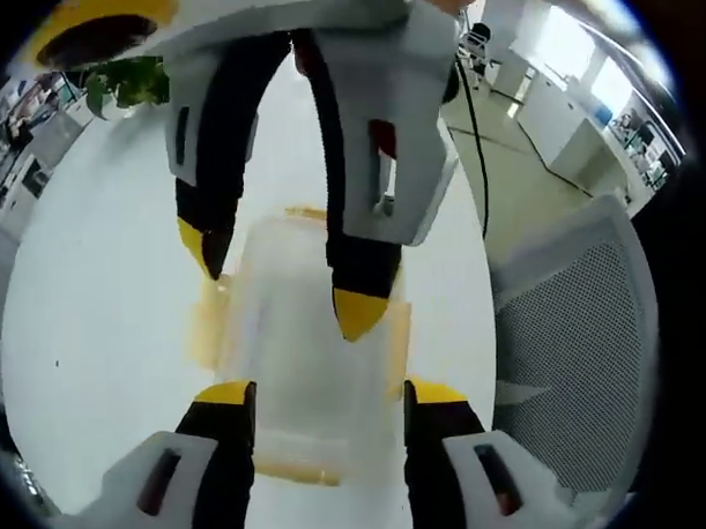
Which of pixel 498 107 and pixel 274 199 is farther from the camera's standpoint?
pixel 498 107

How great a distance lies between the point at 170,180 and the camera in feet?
0.869

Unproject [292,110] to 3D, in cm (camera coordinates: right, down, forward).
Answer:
(-9.5, -25.5, 33.6)

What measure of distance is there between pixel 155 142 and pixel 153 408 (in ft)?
1.454

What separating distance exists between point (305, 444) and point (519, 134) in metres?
3.005

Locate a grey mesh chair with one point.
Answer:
(567, 358)

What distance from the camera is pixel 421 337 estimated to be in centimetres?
21.1

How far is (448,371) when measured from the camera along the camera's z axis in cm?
20.0

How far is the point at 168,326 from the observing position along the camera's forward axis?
0.627 feet

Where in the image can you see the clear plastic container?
(304,355)

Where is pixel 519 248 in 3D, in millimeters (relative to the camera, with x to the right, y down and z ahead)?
(178, -17, 217)

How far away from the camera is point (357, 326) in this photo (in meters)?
0.097

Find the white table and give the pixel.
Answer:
(94, 322)

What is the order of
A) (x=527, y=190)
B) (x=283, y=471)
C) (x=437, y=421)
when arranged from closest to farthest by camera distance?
1. (x=437, y=421)
2. (x=283, y=471)
3. (x=527, y=190)

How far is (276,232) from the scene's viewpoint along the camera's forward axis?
0.793 ft

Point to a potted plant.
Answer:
(123, 86)

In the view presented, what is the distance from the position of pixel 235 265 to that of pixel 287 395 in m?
0.134

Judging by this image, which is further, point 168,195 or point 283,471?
point 168,195

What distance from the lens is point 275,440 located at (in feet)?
0.535

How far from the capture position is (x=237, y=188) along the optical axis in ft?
0.321

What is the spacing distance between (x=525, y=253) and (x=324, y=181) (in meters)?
0.239
